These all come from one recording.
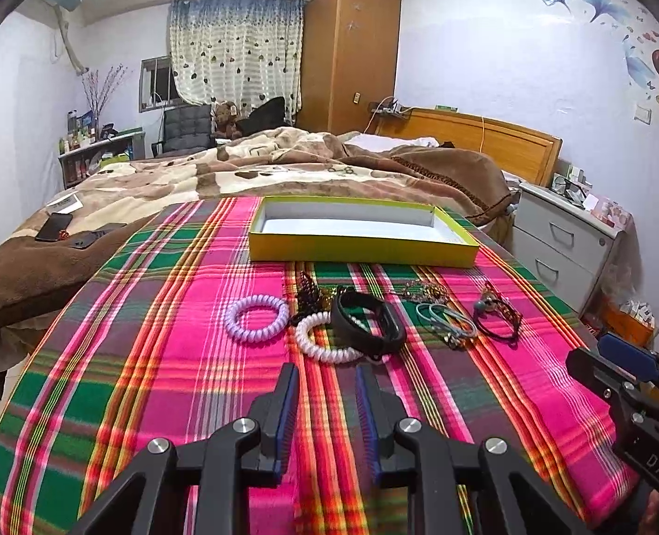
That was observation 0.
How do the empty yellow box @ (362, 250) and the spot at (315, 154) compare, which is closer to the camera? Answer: empty yellow box @ (362, 250)
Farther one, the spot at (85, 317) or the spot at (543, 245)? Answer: spot at (543, 245)
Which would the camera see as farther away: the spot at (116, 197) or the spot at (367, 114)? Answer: spot at (367, 114)
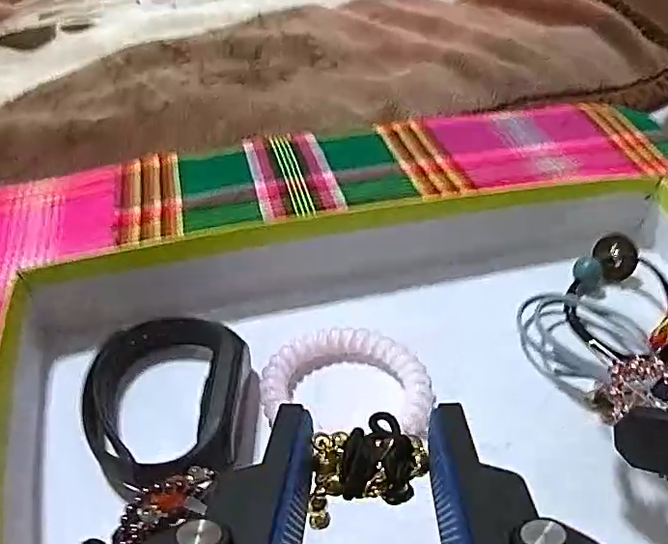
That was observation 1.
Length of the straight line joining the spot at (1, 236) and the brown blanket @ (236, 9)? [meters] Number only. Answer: 0.486
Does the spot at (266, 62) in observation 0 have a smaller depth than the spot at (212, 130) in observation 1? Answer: no
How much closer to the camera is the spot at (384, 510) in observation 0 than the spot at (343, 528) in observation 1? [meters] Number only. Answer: 0.060
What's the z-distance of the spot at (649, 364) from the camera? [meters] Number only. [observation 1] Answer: 0.163
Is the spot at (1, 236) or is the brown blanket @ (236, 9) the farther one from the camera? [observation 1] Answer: brown blanket @ (236, 9)
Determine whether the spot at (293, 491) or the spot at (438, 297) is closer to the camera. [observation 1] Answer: spot at (293, 491)
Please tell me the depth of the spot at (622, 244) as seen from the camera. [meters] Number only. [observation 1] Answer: 0.233
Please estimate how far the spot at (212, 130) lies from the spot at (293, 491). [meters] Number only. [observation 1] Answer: 0.400
